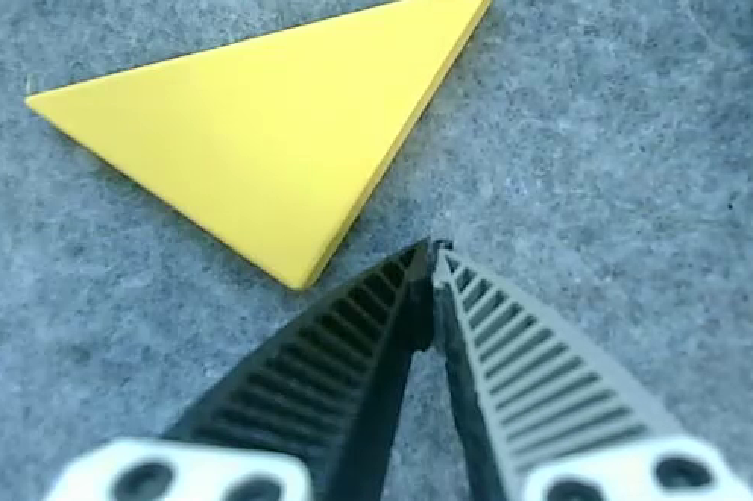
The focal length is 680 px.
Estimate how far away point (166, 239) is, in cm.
13.4
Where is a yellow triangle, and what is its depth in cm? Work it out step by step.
Pixel: (266, 135)
Edges: (259, 38), (318, 271)
Size in pixels = sqrt((318 - 259)^2 + (271 - 38)^2) = 240 px
Physical size: about 4.4 cm
Depth = focal length * physical size / size in pixels = 680 * 4.4 / 240 = 12.5 cm
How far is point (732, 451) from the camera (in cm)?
12.2
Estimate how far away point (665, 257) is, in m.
0.124
